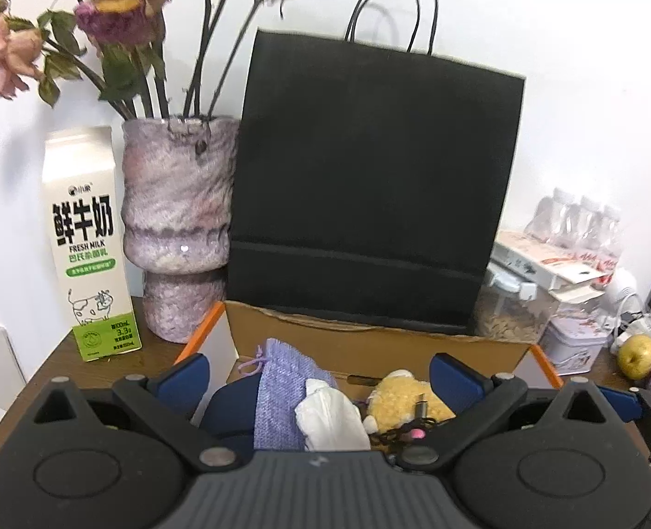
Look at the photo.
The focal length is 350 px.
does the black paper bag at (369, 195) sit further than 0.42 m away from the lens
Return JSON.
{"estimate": false}
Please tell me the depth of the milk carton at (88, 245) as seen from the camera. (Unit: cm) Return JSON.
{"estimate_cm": 26}
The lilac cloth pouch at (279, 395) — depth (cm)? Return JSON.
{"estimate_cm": 23}
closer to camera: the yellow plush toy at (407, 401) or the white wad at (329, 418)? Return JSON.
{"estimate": "white wad"}
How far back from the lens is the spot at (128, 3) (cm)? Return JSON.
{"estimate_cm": 15}
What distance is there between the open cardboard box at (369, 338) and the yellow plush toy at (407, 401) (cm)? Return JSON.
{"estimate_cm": 8}
